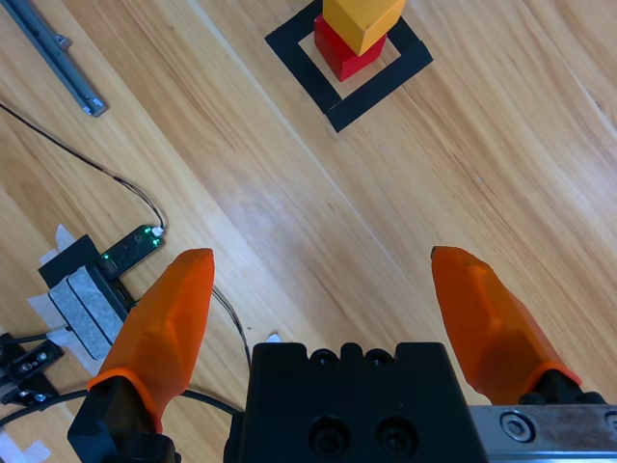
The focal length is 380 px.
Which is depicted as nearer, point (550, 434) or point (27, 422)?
point (550, 434)

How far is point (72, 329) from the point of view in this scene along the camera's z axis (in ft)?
1.044

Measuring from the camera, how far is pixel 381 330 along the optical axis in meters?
0.334

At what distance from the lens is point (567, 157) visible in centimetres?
32.2

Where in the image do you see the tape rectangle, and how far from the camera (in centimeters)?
(362, 96), 32.2 centimeters

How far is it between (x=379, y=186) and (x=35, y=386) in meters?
0.350

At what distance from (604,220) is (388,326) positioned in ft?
0.687

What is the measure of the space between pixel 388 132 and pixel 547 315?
21.3 centimetres

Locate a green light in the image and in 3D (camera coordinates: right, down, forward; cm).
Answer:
(126, 249), at (-15.4, 0.8, 31.9)

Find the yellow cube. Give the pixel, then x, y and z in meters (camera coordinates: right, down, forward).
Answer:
[362, 21], at (0.034, -0.140, 0.241)

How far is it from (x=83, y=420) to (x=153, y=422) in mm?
19

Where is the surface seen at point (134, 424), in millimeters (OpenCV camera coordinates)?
(-38, 40, 81)

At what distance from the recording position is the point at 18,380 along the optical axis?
1.053 ft

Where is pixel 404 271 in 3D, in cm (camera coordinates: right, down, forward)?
(8.4, 2.8, 33.0)

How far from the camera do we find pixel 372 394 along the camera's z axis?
0.073m

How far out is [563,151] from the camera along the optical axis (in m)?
0.322

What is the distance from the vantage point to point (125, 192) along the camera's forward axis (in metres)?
0.329

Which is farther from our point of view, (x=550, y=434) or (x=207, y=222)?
(x=207, y=222)

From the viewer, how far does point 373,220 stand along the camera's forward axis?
0.328m

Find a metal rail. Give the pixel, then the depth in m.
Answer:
(58,57), 0.309 m

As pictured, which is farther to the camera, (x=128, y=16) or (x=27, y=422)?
(x=27, y=422)

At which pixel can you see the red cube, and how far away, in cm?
[342,53], 28.1 cm
